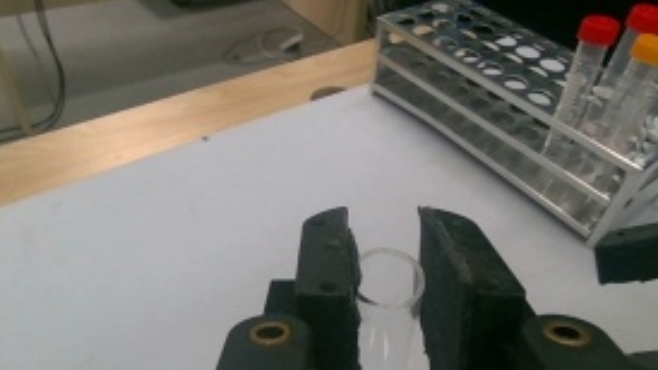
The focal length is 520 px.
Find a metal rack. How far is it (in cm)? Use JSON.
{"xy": [471, 70], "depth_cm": 38.6}
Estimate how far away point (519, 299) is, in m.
0.080
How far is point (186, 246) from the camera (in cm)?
34.5
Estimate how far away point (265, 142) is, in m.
0.426
